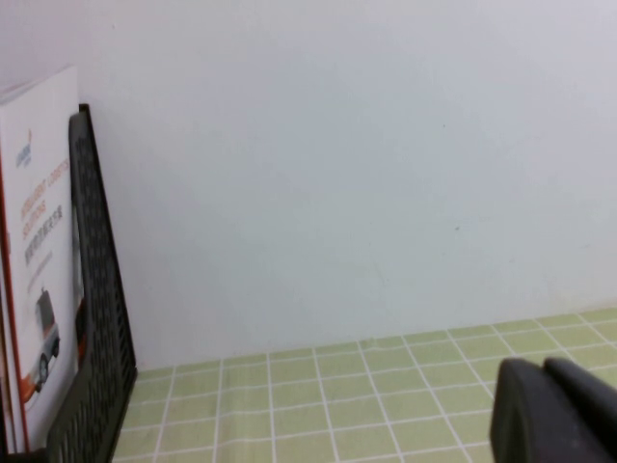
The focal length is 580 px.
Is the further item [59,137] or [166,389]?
[166,389]

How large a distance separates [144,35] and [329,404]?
13.92 inches

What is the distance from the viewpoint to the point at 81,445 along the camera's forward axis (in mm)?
398

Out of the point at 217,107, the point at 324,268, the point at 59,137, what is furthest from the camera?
the point at 324,268

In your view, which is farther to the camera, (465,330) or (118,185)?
(465,330)

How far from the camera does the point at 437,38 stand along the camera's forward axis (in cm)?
51.6

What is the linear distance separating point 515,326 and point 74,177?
451 mm

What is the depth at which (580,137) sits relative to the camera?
0.563 m

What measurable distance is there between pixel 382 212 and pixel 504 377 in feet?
1.530

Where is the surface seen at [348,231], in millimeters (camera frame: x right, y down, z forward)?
(47, -8, 574)

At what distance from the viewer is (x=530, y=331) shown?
59.9 cm

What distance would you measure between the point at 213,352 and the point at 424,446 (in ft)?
0.792

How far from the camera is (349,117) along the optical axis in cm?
53.2

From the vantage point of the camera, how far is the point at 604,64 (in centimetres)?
54.1

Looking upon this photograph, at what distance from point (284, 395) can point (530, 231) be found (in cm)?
29.5

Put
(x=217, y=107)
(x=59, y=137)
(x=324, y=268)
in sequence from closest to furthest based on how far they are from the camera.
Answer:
(x=59, y=137) → (x=217, y=107) → (x=324, y=268)

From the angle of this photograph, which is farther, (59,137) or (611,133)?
(611,133)

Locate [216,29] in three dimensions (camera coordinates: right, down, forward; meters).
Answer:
(-0.071, -0.177, 0.495)

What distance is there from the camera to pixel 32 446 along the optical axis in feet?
1.138

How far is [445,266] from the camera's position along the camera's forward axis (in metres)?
0.597

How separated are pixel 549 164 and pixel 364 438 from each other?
12.44 inches

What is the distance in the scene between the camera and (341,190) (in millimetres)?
558

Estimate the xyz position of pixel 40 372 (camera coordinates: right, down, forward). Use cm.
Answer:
(-16.2, 8.3, 36.6)
